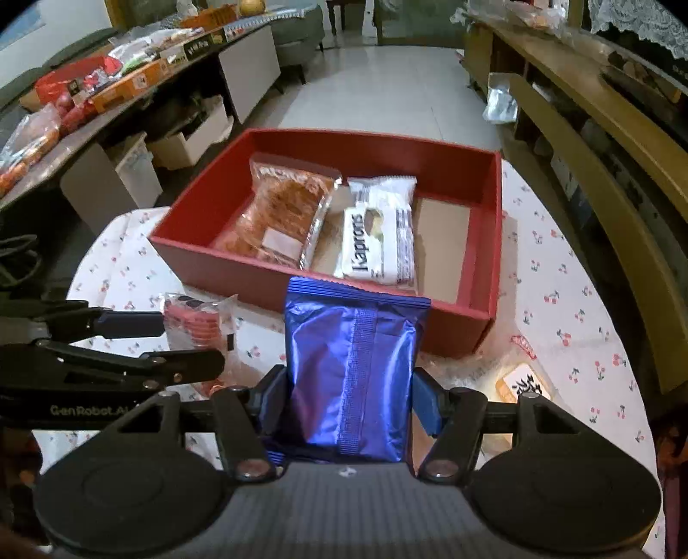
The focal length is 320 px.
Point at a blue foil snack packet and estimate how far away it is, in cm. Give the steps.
Location: (352, 342)
Opposite edges: (337, 457), (359, 289)
Apparent size = sqrt((359 - 337)**2 + (457 - 289)**2) = 169 px
Real size ~ 7.3 cm
Depth = focal length * real size / apparent size = 320 * 7.3 / 169 = 13.8 cm
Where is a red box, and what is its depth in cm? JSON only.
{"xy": [452, 173], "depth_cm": 29.9}
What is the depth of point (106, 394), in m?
0.087
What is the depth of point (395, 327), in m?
0.137
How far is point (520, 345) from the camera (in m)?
0.197
